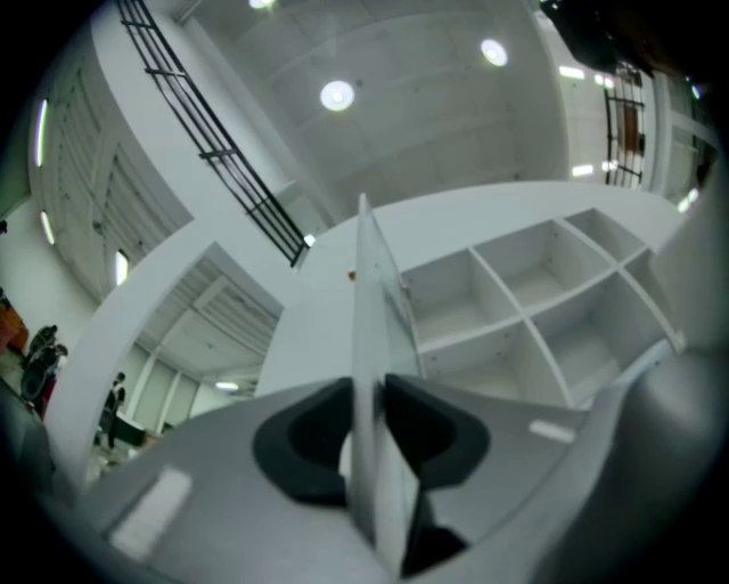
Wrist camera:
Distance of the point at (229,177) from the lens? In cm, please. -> about 139.1 cm
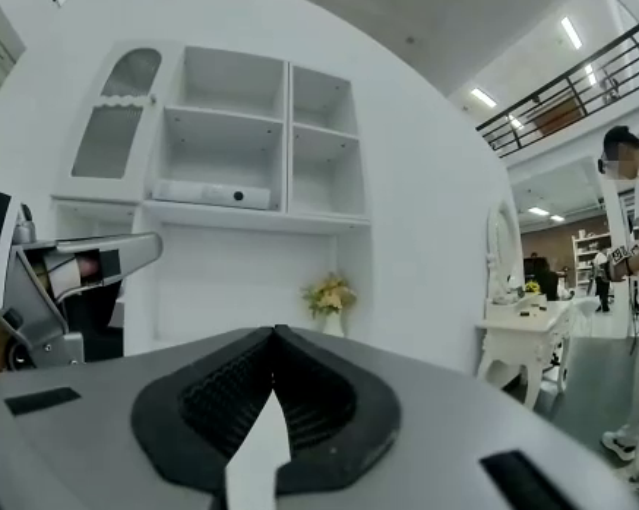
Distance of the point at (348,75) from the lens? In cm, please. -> about 110.1 cm
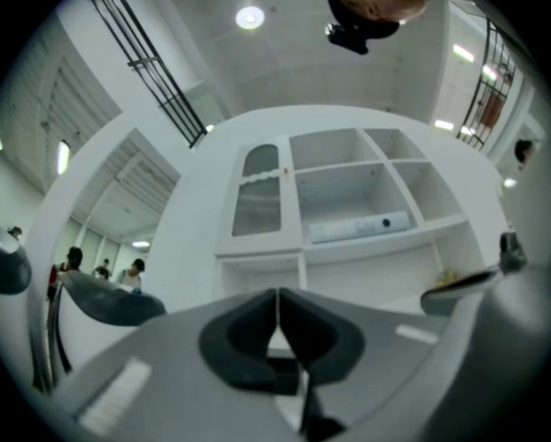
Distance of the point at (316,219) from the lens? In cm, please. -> about 66.5 cm
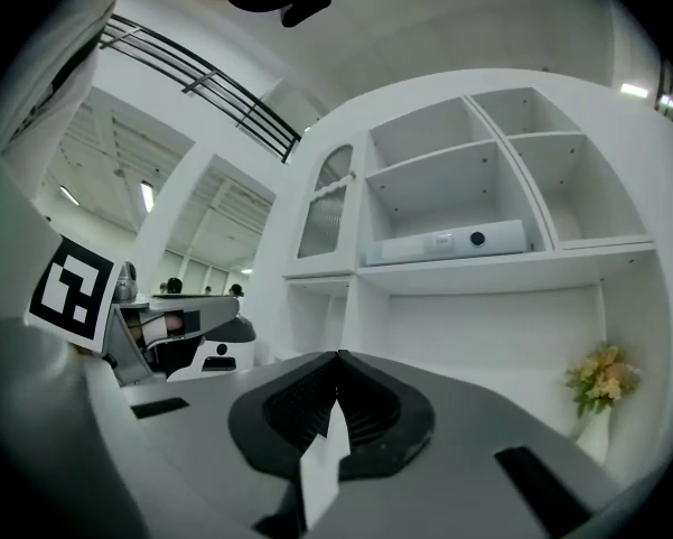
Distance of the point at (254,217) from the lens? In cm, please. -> about 260.0 cm
